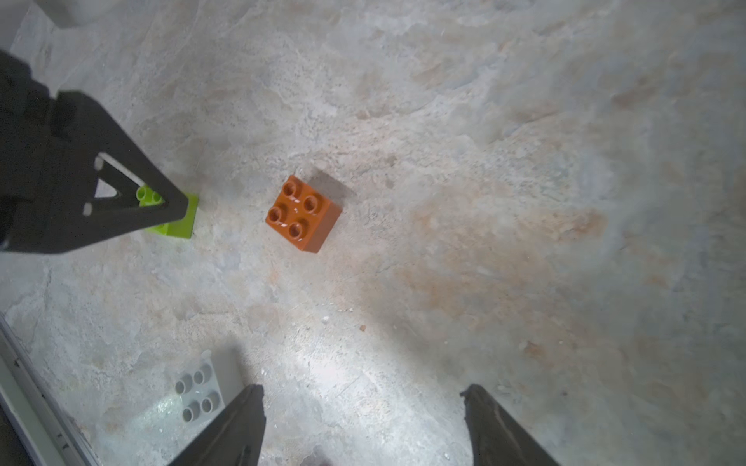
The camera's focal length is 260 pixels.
Report the depth value at the red lego brick at pixel [301, 216].
A: 0.153 meters B: 0.317 meters
Answer: A
Robot, how far up or down in your own frame do you need to shift to line up with the red lego brick at pixel [301, 216]?
A: up: 0.034 meters B: down: 0.034 meters
Answer: A
Please say whether the red lego brick at pixel [301, 216] lies to the right of the robot's hand.
A: Yes B: No
Answer: B
